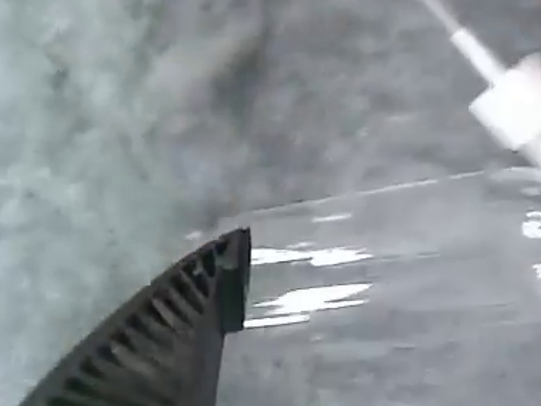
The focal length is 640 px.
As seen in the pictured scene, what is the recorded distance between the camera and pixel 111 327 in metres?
0.111

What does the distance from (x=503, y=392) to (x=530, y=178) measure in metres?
0.062

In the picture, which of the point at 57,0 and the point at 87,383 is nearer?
the point at 87,383

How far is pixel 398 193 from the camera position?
187 millimetres

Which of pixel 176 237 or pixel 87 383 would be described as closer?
pixel 87 383

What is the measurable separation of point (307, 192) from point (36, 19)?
112 mm

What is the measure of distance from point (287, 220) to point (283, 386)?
5.2 centimetres

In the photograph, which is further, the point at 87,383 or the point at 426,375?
the point at 426,375

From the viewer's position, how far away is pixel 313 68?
0.628 ft

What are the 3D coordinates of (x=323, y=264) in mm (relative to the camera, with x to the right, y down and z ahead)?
(16, 19, 196)

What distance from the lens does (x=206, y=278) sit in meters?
0.118

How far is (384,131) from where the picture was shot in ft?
0.611

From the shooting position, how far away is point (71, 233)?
22.6cm

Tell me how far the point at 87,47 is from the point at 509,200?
5.66 inches

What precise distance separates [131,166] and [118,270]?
0.035m

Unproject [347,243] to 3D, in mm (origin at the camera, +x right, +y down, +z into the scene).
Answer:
(23, 12, 193)

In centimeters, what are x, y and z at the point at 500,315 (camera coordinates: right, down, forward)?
(6.5, 3.2, 18.1)

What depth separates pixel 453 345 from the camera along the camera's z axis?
0.186 meters

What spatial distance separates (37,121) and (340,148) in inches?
4.21

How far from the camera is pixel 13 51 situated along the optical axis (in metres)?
0.226

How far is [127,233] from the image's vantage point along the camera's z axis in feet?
0.718
